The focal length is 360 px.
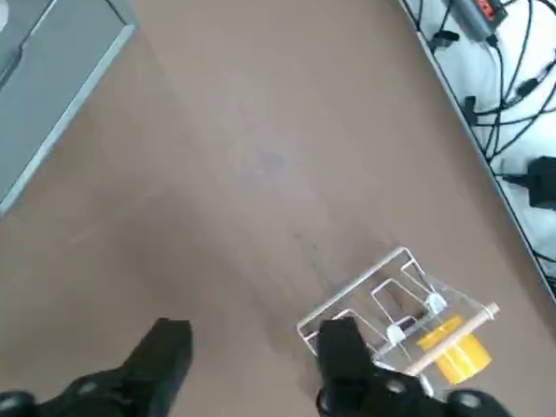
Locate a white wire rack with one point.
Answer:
(397,315)

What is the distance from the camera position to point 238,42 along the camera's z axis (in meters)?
0.544

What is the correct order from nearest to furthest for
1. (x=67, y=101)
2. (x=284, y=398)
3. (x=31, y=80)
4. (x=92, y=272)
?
1. (x=31, y=80)
2. (x=67, y=101)
3. (x=92, y=272)
4. (x=284, y=398)

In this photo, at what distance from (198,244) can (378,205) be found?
0.976ft

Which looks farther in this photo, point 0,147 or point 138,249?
point 138,249

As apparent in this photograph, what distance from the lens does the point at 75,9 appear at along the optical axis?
1.329 ft

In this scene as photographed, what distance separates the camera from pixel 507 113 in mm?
603

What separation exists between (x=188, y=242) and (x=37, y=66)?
0.295 meters

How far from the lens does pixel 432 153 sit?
596mm

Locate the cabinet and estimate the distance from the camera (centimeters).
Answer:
(34, 72), 41.0 centimeters

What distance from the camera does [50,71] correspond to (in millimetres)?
434

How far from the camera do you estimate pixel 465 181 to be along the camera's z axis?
607 mm

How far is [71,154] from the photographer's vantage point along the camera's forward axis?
532 mm

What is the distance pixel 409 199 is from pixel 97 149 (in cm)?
49.5

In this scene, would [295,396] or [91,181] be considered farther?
[295,396]

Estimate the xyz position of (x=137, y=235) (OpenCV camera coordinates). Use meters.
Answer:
(-0.216, 0.042, 0.554)

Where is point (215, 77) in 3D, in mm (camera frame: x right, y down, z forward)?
(-93, -196, 545)

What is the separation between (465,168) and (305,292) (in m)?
0.341

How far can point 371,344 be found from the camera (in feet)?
2.016
